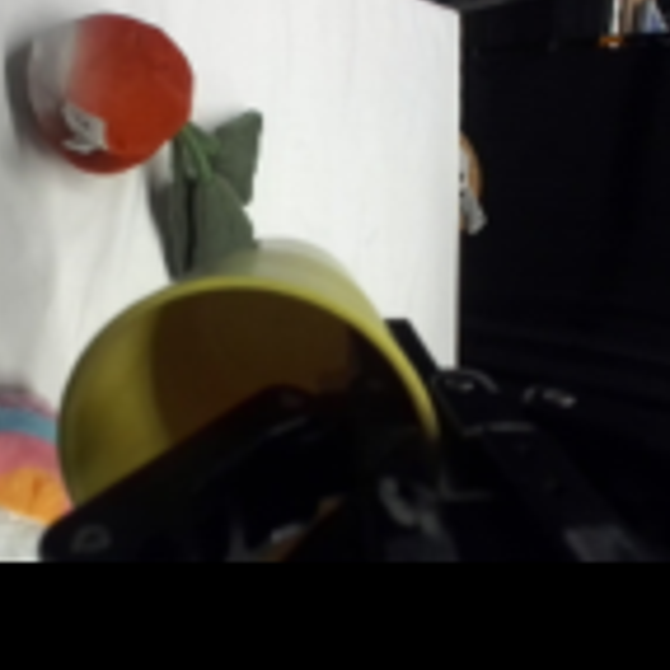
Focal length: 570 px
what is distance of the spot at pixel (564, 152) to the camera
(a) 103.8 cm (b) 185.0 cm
(b)
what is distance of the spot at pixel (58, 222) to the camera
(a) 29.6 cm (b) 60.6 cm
(a)
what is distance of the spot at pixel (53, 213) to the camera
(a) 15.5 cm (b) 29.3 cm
(b)
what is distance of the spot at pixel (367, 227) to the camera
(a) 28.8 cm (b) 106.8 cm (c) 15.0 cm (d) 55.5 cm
(d)
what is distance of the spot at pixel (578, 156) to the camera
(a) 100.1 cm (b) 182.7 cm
(b)
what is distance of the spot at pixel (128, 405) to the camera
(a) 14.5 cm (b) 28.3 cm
(a)
